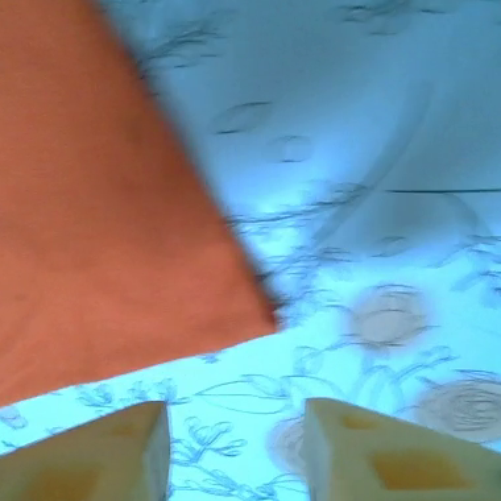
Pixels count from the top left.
the orange fabric at <17, 239> offset from gripper (L/R) (centimetres): 5 to the left
fingertip plane to the orange fabric at <17, 239> (centimetres): 4
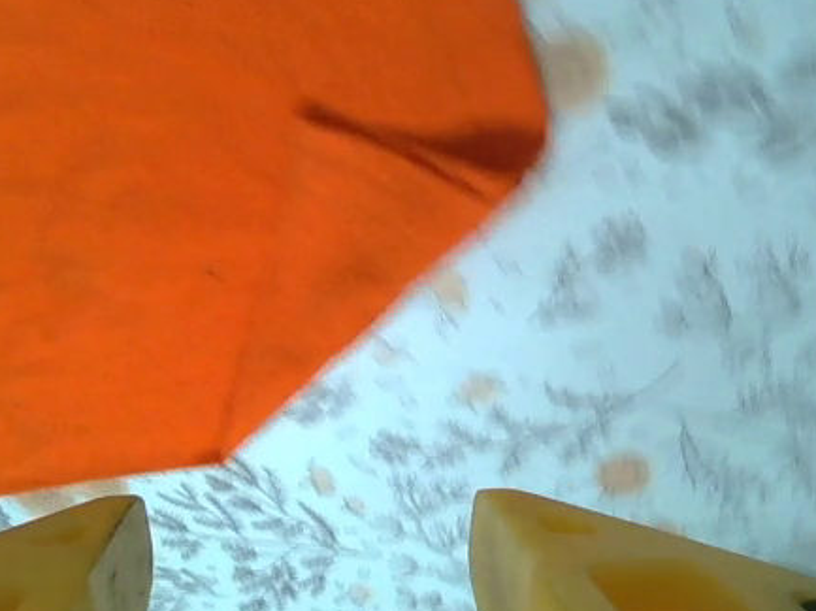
the orange fabric at <100, 99> offset from gripper (L/R) (centimetres): 8 to the left
fingertip plane to the orange fabric at <100, 99> (centimetres): 22
